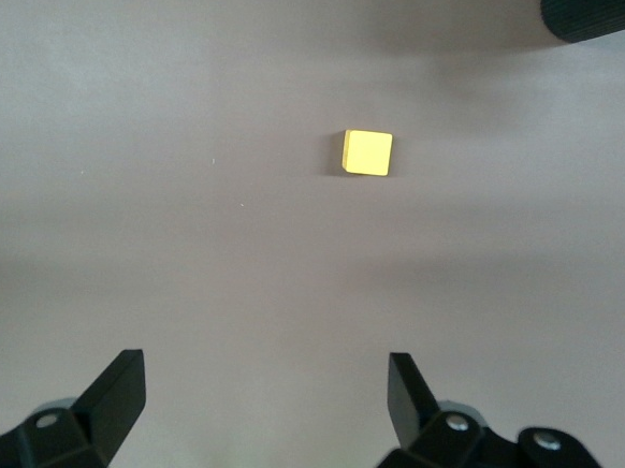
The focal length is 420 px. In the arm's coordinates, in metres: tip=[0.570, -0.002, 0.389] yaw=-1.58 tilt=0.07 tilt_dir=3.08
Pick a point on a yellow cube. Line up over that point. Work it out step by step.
Yellow cube: pixel (365, 148)
Spot straight below the gripper: (288, 200)
Offset right in the image ≈ 0.093 m
Offset up in the image ≈ 0.069 m
Image right, in the arm's axes = (cos(yaw), sin(yaw)) = (cos(-1.58), sin(-1.58)) = (-0.009, -1.000)
Image up, in the arm's axes = (-sin(yaw), cos(yaw)) = (1.000, -0.009)
Move = offset right × image right + offset up × image up = 0.093 × (-0.009, -1.000) + 0.069 × (1.000, -0.009) = (0.068, -0.094) m
New position = tip + move = (0.570, -0.002) + (0.068, -0.094) = (0.638, -0.096) m
Distance to move = √(0.068² + (-0.094)²) = 0.116 m
Lined up before moving (within 0.02 m)? 0.116 ≥ 0.02, so no
